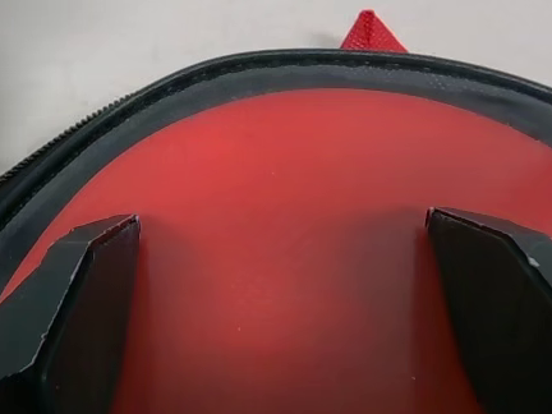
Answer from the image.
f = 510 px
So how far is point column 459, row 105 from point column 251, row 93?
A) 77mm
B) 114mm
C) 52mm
C) 52mm
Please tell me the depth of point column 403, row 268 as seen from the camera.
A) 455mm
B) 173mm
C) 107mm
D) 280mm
C) 107mm
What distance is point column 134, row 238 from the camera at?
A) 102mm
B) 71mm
A) 102mm
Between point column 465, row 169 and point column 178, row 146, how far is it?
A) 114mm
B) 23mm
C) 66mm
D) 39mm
C) 66mm
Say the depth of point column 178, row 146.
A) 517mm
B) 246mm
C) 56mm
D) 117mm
D) 117mm
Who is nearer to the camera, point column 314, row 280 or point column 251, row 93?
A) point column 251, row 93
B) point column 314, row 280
B) point column 314, row 280
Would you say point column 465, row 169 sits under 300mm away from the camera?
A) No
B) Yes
B) Yes
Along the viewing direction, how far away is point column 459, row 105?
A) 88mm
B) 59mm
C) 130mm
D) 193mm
C) 130mm
